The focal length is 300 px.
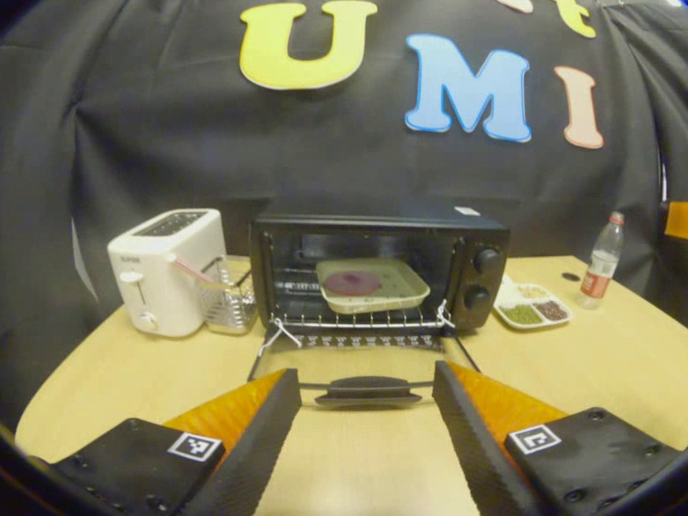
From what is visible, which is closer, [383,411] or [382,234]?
[383,411]

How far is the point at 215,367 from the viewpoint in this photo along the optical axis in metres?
0.377

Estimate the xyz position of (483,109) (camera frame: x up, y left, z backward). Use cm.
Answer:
(43.5, -36.0, -61.2)

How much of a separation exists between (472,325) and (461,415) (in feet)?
1.219

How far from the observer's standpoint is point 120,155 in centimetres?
57.3

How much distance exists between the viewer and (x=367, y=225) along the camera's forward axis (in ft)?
1.225

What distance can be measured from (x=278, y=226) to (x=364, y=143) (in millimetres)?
390

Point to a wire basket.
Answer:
(227,298)

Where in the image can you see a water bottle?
(602, 261)

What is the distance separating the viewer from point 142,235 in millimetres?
404

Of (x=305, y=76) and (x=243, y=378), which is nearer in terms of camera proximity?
(x=243, y=378)

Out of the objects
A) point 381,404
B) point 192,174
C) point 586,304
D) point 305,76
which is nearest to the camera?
point 381,404

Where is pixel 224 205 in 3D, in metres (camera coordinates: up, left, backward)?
(0.145, 0.298, -0.678)

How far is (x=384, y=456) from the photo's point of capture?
23.7 cm

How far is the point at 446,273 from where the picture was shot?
1.409ft

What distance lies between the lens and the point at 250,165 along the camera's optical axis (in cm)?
64.1

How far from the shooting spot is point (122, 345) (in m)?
0.382

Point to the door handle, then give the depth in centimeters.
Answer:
[368, 389], 29.4 centimeters

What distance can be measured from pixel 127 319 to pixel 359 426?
0.476m

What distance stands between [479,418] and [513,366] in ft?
1.174

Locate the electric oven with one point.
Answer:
[381, 275]

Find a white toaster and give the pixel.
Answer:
(164, 270)

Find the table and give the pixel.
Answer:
(355, 491)
